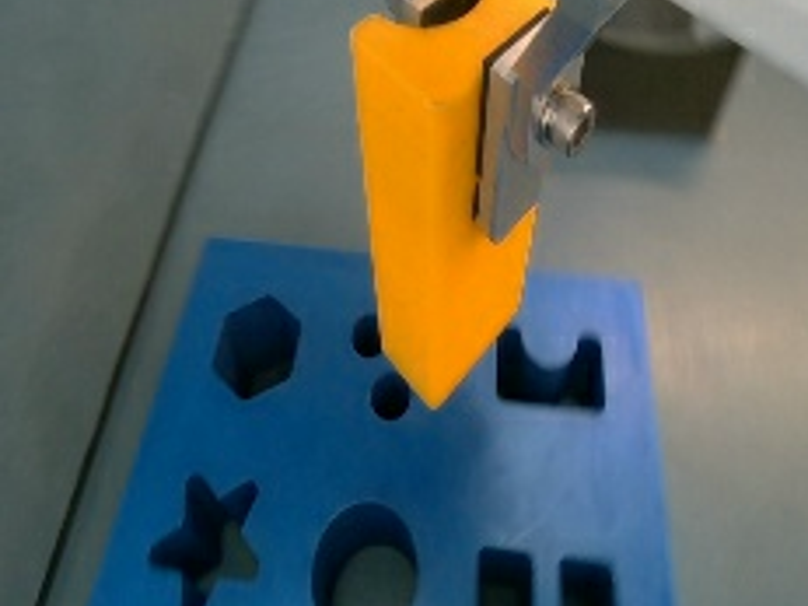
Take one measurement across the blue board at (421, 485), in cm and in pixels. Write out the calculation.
Actual size ~ 22.9 cm
Edge pixels: (131, 485), (659, 485)
Apparent size = 659 - 131 = 528 px
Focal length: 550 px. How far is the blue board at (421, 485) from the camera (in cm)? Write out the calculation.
Distance from the camera = focal length * actual size / apparent size = 550 * 22.9 / 528 = 23.9 cm
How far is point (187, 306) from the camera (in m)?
0.275
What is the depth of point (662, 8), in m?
0.428
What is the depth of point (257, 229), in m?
0.360
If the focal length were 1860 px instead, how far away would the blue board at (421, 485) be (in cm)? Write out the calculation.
Distance from the camera = focal length * actual size / apparent size = 1860 * 22.9 / 528 = 80.7 cm
